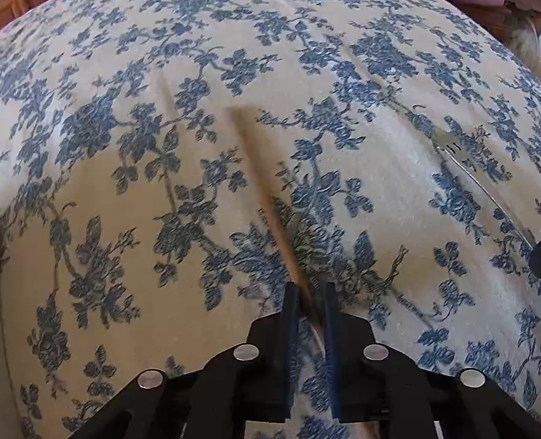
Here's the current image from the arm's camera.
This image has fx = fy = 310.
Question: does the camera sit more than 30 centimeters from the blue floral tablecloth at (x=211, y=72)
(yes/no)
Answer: no

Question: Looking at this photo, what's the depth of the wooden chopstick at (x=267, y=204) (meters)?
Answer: 0.152 meters

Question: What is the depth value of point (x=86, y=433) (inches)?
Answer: 1.9 inches

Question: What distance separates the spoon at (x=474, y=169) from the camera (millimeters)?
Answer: 160 millimeters

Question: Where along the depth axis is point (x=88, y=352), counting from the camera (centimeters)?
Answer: 11.9 centimeters

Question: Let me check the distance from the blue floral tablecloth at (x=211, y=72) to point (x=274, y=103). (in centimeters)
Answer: 6.0 centimeters

